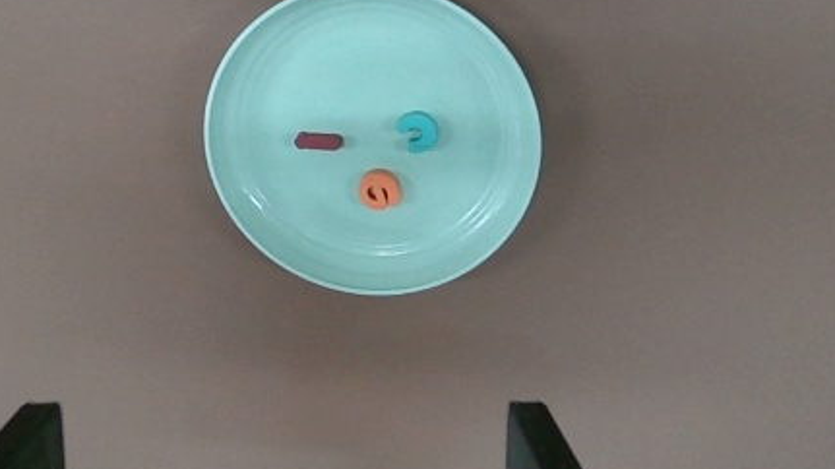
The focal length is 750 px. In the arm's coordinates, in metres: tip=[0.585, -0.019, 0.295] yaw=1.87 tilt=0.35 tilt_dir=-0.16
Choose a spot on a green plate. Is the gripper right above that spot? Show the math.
Green plate: pixel (353, 57)
Going straight down, the gripper lands at: (398, 41)
Error right in the image ≈ -0.026 m
Error up in the image ≈ -0.010 m
Image right, in the arm's axes = (cos(yaw), sin(yaw)) = (cos(1.87), sin(1.87)) = (-0.295, 0.956)
Image up, in the arm's axes = (-sin(yaw), cos(yaw)) = (-0.956, -0.295)
Move = error right · image right + error up · image up = -0.026 · (-0.295, 0.956) + (-0.010) · (-0.956, -0.295) = (0.017, -0.022) m
Target = tip + move = (0.585, -0.019) + (0.017, -0.022) = (0.602, -0.041) m
Length of the move = √(0.017² + (-0.022)²) = 0.028 m
Lined up (within 0.02 m)? 0.028 ≥ 0.02, so no
